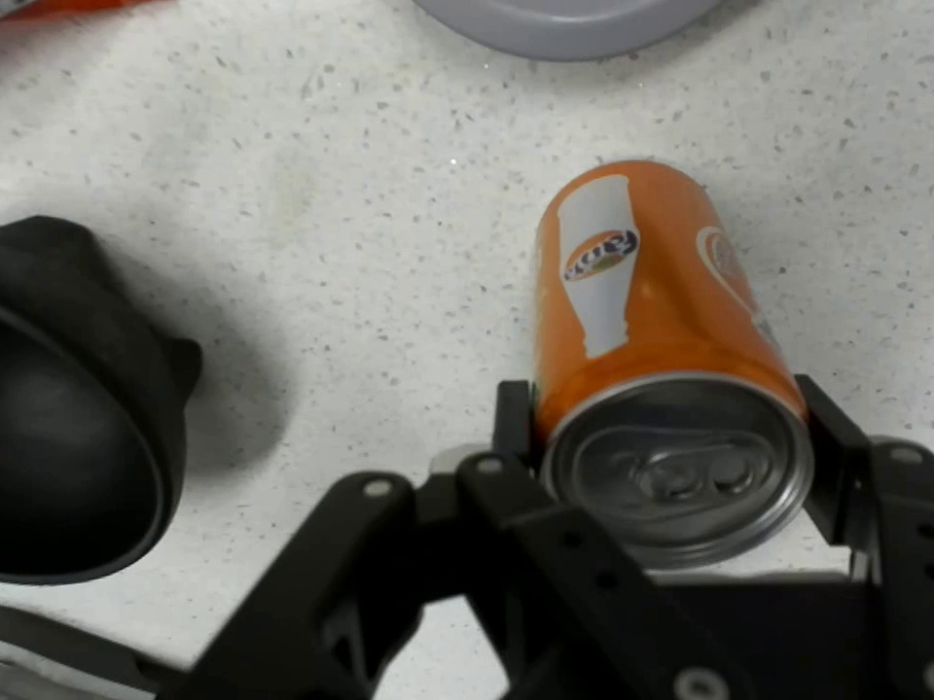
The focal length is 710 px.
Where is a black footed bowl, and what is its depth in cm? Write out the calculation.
Location: (32, 409)
Edge pixels: (48, 217), (48, 584)
Span in pixels = 584 - 217 = 367 px
Real span ≈ 12.0 cm
Depth = focal length * real span / span in pixels = 710 * 12.0 / 367 = 23.2 cm
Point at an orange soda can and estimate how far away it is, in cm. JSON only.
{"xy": [645, 283], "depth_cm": 15.6}
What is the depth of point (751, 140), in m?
0.20
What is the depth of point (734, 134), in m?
0.20
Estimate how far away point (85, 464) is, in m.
0.25
